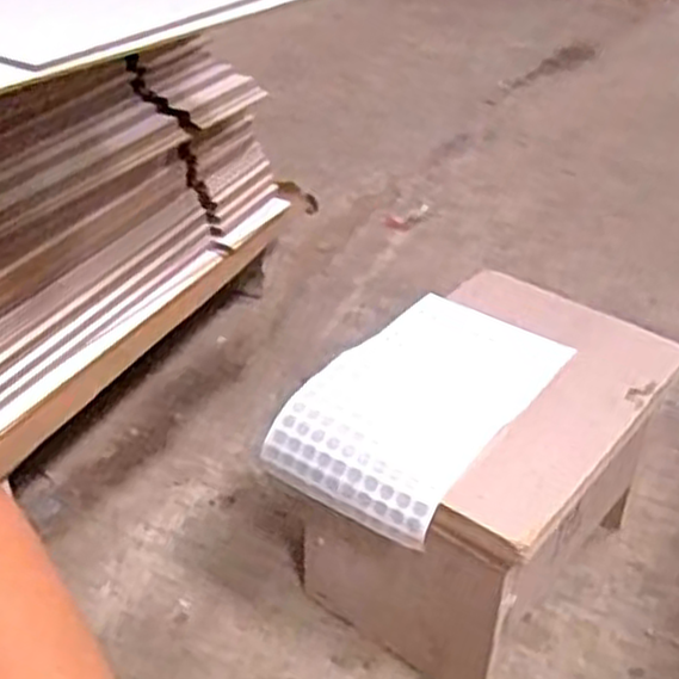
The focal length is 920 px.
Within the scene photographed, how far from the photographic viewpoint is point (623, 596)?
2.391 ft

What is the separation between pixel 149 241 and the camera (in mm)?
877

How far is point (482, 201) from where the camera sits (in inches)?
53.77

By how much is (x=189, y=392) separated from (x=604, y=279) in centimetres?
53.8

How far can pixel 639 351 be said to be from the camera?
672 millimetres

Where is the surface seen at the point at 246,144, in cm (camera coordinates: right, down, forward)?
(-10.1, -21.1, 99.7)

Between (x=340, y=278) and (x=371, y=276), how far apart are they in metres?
0.039

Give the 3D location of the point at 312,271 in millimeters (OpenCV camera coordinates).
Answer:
(-35, -86, 1165)

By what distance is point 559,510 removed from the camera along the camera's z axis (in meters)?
0.547

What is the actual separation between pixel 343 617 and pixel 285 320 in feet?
1.456

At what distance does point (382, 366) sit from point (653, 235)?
29.49 inches

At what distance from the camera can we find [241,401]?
92.5 cm

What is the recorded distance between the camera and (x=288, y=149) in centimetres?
152.8

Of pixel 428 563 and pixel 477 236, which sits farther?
pixel 477 236

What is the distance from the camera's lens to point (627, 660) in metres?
0.676

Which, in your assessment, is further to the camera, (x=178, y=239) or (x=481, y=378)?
(x=178, y=239)

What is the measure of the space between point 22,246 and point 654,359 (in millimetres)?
514

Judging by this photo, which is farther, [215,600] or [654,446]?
[654,446]

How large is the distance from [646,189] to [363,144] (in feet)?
1.532

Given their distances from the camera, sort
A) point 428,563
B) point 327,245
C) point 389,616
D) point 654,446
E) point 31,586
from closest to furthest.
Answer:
point 31,586, point 428,563, point 389,616, point 654,446, point 327,245

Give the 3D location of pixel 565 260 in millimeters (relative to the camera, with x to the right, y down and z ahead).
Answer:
(291, -102, 1183)

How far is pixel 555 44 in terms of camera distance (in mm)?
2238

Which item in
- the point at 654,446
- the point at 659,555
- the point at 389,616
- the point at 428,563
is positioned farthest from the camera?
the point at 654,446
